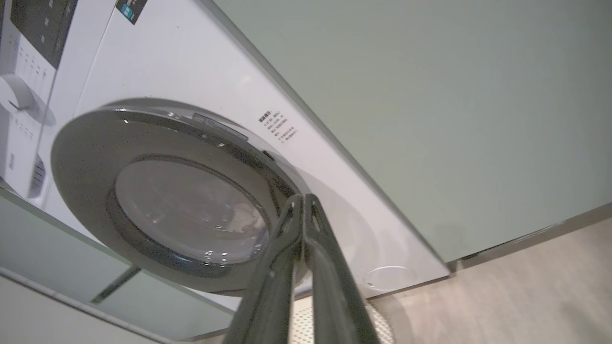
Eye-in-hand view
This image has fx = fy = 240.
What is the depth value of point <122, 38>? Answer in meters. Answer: 0.246
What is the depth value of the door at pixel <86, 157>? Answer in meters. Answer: 0.333
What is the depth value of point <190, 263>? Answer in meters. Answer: 0.524
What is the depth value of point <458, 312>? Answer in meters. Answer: 0.453
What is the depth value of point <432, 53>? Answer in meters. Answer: 0.232
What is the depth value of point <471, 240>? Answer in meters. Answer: 0.407
